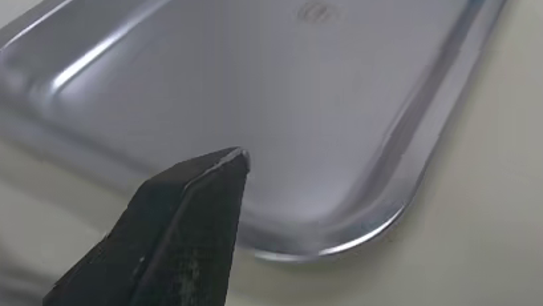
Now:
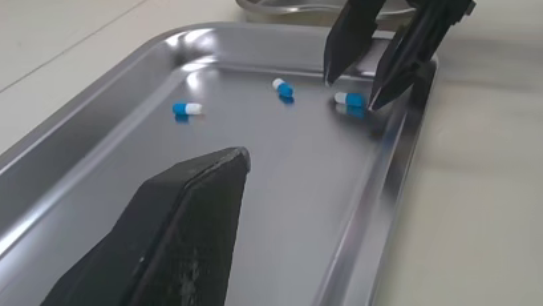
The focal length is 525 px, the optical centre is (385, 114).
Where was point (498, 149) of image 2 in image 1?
out of view
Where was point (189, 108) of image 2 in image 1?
out of view
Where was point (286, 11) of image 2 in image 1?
out of view
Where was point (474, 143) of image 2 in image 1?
out of view
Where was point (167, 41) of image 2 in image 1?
out of view
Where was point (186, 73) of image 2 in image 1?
out of view
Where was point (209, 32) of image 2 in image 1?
out of view
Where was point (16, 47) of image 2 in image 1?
out of view
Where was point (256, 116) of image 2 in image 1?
out of view
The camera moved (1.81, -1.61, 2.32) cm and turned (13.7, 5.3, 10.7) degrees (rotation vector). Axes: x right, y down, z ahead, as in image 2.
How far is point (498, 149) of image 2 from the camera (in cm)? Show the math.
In image 1: out of view, so can't triangulate
Depth by eye ~ 29.5 cm
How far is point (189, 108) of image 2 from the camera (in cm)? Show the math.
In image 1: out of view, so can't triangulate
Depth by eye ~ 33.0 cm
